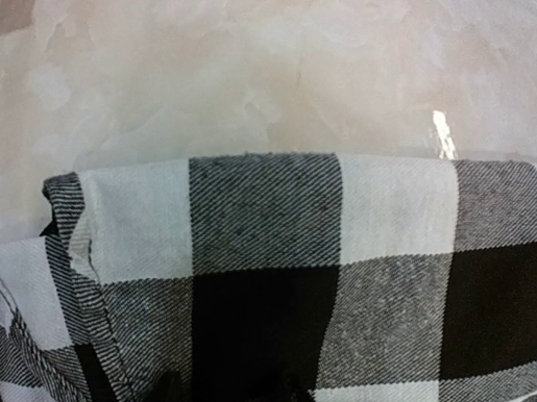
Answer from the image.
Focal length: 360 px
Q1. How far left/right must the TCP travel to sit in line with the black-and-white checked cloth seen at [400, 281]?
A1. right by 46 mm

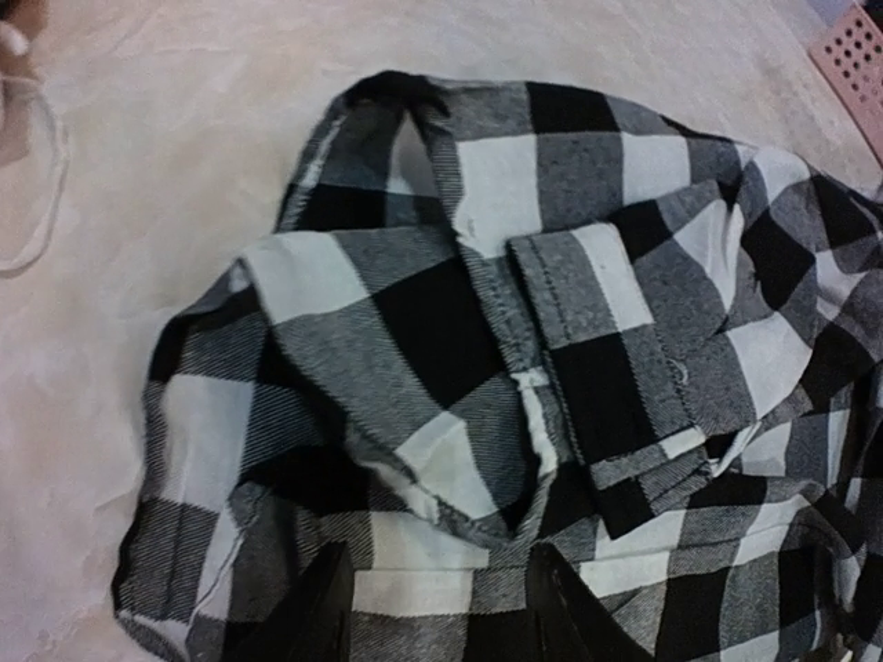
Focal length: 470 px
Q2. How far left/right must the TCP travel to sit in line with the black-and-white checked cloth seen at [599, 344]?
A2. right by 51 mm

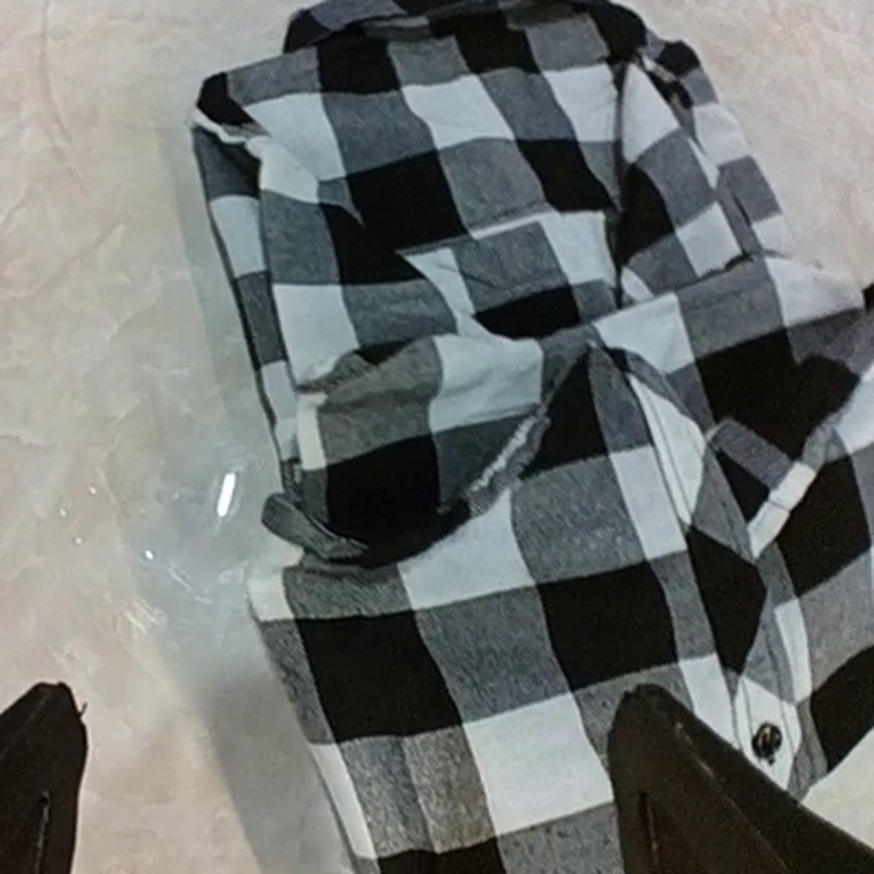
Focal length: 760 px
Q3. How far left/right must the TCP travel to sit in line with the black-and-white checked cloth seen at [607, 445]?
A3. right by 88 mm

